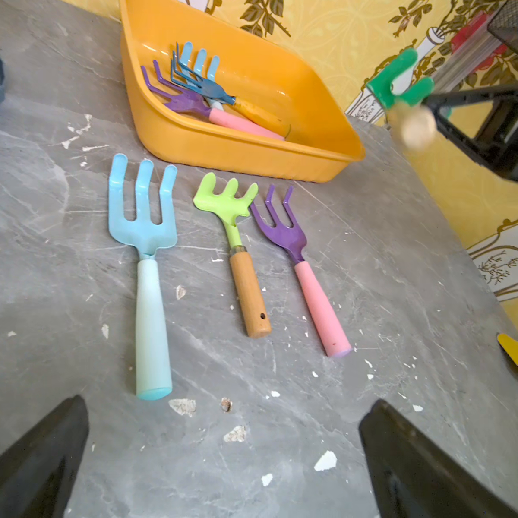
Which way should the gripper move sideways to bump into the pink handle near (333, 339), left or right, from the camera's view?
right
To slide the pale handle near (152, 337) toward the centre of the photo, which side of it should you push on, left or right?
left
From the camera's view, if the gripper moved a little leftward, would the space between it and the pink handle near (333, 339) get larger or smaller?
larger
